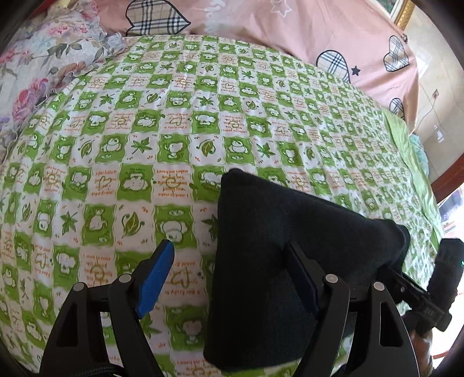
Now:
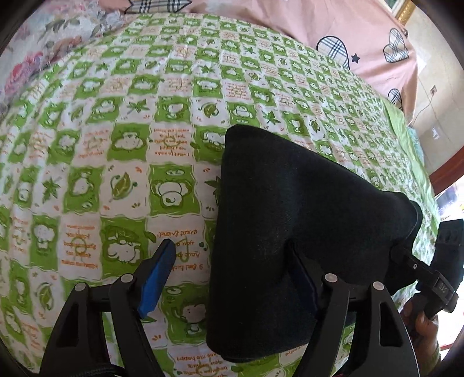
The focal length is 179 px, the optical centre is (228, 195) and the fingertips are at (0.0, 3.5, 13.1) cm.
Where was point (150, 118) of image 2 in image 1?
[153, 159]
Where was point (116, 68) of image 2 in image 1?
[119, 101]
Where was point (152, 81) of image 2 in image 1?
[153, 117]
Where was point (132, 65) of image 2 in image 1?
[134, 98]
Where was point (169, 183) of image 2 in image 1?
[171, 222]
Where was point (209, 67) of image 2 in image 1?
[208, 98]
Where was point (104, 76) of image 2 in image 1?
[109, 110]
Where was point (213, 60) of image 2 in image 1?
[212, 89]
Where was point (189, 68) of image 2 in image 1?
[188, 101]
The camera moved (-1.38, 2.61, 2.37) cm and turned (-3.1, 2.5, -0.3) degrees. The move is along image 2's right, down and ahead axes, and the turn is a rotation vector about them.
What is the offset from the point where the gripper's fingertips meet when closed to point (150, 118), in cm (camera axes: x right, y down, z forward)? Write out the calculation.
In image 1: (153, 159)
Lens distortion: too large to triangulate
Estimated depth ~ 15.7 cm
Right of the camera ~ -7.8 cm
Down from the camera ~ -7.7 cm
From the fingertips = (right, down, depth) - fingertips = (-7.8, -7.7, 15.7) - (0.0, 3.5, 13.1) = (-7.8, -11.2, 2.6) cm
Would the fingertips close on that exact spot? no
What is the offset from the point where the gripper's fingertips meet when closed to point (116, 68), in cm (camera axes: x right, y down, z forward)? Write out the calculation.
In image 1: (119, 101)
Lens distortion: too large to triangulate
Estimated depth ~ 16.7 cm
Right of the camera ~ -15.7 cm
Down from the camera ~ -17.8 cm
From the fingertips = (right, down, depth) - fingertips = (-15.7, -17.8, 16.7) - (0.0, 3.5, 13.1) = (-15.7, -21.3, 3.6) cm
Would the fingertips close on that exact spot? no
